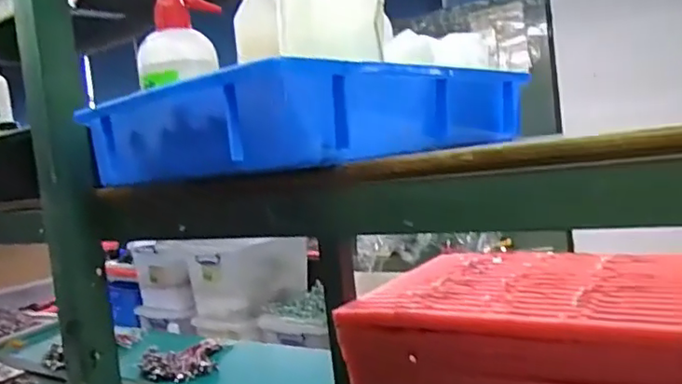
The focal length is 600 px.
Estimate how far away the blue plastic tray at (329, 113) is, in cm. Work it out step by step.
Endpoints: (75, 122), (529, 79)
Actual size ≈ 46.8 cm
Size in pixels = sqrt((529 - 75)^2 + (122 - 79)^2) = 456 px
Depth = focal length * actual size / size in pixels = 600 * 46.8 / 456 = 61.6 cm
